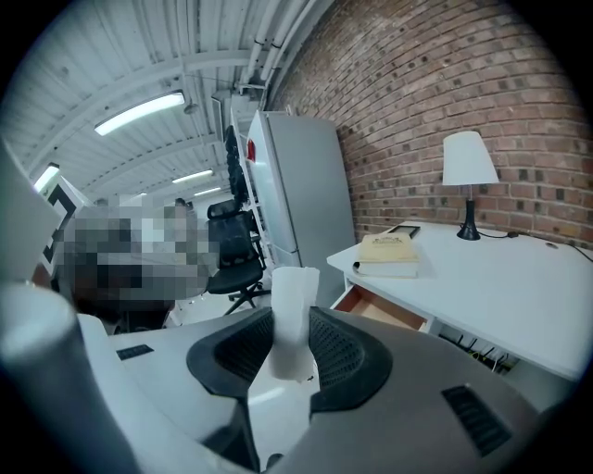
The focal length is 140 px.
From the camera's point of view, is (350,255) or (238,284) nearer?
(350,255)

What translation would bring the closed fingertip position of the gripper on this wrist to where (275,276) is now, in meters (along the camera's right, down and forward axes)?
(-0.008, -0.023, 0.006)

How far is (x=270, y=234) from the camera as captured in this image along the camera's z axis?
1.16 metres

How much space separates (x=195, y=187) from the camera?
362.1 cm

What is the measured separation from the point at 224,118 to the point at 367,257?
274.3 cm

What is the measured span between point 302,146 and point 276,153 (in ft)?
0.59

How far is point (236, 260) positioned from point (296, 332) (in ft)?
5.15

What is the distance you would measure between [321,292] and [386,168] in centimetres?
93.6

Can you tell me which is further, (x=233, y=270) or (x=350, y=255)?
(x=233, y=270)

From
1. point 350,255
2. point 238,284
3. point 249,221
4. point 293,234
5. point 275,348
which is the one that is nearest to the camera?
point 275,348

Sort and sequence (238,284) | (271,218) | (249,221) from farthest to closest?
(249,221) > (238,284) > (271,218)

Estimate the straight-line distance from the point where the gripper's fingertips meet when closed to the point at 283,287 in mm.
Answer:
15

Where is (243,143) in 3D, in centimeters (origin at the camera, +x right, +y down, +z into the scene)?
(-47.5, -90.1, 112.2)

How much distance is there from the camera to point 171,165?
2.83 m

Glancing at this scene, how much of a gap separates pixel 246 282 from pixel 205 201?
3.83 m

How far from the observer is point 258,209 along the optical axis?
1.24 metres

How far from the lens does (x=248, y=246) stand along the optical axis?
1.54 metres

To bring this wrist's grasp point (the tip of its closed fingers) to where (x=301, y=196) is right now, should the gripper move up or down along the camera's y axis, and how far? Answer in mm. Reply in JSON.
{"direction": "up", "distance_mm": 305}

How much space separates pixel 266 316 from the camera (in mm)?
96

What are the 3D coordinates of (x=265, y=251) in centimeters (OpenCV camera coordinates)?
(-27.6, 11.7, 133.3)

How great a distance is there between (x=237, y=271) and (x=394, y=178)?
148.2 centimetres

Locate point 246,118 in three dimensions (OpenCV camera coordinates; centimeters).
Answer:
(-45.5, -117.3, 107.1)

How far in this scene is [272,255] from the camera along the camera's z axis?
1.29 metres

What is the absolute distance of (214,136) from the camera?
2432 mm

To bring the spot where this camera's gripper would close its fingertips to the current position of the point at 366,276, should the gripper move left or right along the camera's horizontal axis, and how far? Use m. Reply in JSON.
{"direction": "right", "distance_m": 0.196}

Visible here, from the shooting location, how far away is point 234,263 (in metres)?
1.51

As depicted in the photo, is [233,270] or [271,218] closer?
[271,218]
